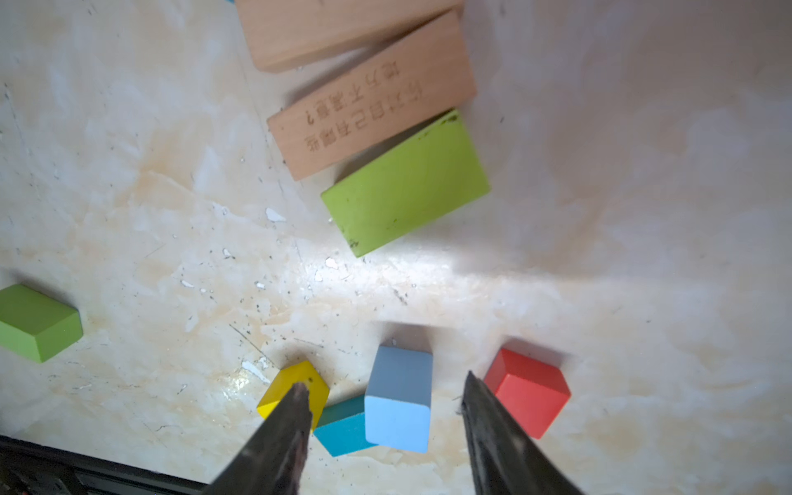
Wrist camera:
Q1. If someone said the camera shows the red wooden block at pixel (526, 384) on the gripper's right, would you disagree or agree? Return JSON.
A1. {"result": "agree"}

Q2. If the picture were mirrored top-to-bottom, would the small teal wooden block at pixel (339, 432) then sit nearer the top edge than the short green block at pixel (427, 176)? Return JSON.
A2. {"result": "yes"}

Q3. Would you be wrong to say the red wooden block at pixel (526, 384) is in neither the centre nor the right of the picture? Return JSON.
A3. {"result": "yes"}

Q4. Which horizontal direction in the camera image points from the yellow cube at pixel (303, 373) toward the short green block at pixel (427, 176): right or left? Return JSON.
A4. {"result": "right"}

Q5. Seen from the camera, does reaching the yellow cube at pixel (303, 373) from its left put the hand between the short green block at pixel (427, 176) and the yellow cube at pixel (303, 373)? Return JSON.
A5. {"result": "no"}

